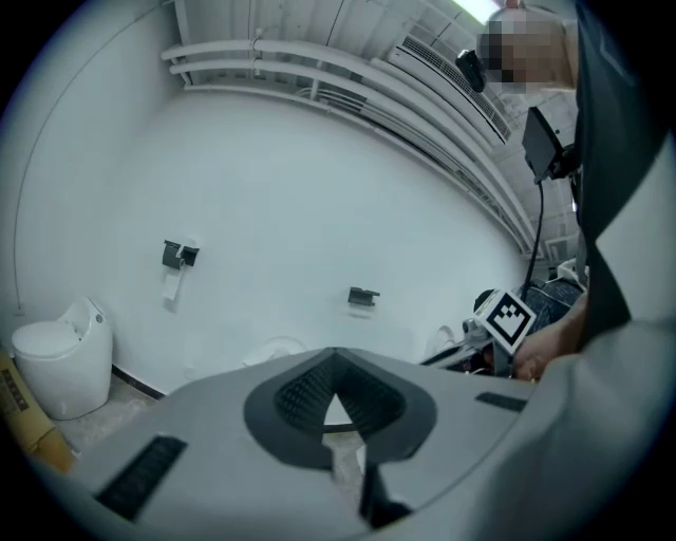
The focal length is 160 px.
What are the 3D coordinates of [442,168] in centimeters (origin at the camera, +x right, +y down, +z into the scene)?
(116.9, -113.3, 140.6)

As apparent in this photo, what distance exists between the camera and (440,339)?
0.903m

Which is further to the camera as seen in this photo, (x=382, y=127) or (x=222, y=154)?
(x=382, y=127)

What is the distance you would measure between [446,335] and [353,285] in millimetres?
749

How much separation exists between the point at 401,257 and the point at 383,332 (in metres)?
0.582

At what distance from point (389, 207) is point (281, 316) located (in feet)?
3.657

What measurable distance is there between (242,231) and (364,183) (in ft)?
3.108

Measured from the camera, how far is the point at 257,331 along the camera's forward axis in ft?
2.725

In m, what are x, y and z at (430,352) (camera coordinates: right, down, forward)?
(0.587, 0.516, 0.852)

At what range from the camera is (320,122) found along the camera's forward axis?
3.561 ft

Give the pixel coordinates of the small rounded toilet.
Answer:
(63,354)

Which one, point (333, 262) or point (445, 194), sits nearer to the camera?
point (333, 262)

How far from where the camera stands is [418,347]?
1.165 metres

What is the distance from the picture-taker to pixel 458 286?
4.575 feet

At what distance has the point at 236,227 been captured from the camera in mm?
842

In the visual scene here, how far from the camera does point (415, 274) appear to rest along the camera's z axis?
1213mm

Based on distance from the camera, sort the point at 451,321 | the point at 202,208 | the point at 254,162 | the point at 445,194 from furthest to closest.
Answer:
1. the point at 445,194
2. the point at 451,321
3. the point at 254,162
4. the point at 202,208

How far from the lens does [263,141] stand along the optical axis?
92.3cm
